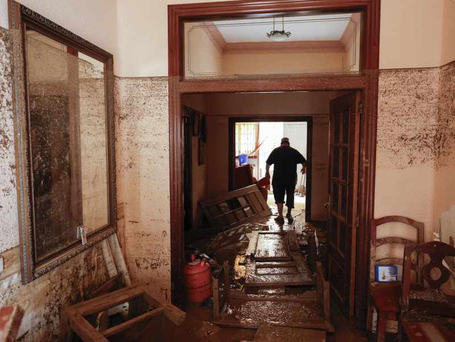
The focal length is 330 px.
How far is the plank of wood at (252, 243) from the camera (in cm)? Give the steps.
Opposite edges: (255, 231), (249, 255)
True span: about 38.4 cm
Span in the image = sqrt((255 - 249)^2 + (255 - 231)^2) = 25 px
Depth = focal length * true span / span in the image = 330 * 38.4 / 25 = 506.9 cm
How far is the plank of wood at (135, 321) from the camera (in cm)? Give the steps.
Opposite edges: (102, 335), (163, 309)
True span: about 40.8 cm
Span in the image = sqrt((163 - 102)^2 + (335 - 309)^2) = 66 px
Depth = focal length * true span / span in the image = 330 * 40.8 / 66 = 204.0 cm
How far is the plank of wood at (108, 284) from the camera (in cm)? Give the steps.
Opposite edges: (89, 298), (121, 277)
True span: about 31.7 cm
Span in the image = sqrt((121 - 89)^2 + (298 - 277)^2) = 38 px
Depth = focal length * true span / span in the image = 330 * 31.7 / 38 = 275.3 cm
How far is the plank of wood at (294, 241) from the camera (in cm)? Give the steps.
Opposite edges: (291, 230), (295, 250)
True span: about 31.7 cm
Span in the image = sqrt((295 - 291)^2 + (250 - 230)^2) = 20 px
Depth = focal length * true span / span in the image = 330 * 31.7 / 20 = 523.0 cm
